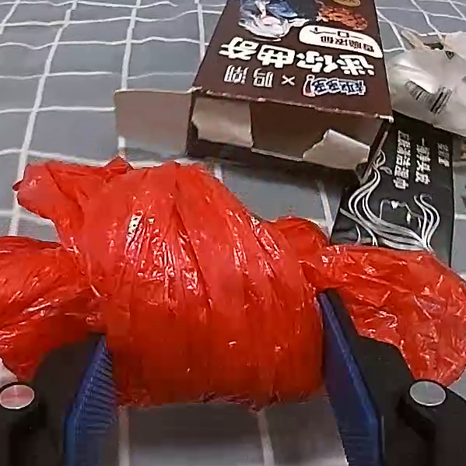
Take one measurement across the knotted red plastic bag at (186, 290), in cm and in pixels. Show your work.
Actual size ≈ 5.3 cm
Edge pixels: (163, 403), (211, 176)
Apparent size = √((211 - 163)² + (403 - 176)²) = 232 px
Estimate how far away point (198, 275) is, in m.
0.10
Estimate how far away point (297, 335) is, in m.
0.10
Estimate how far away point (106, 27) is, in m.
0.32
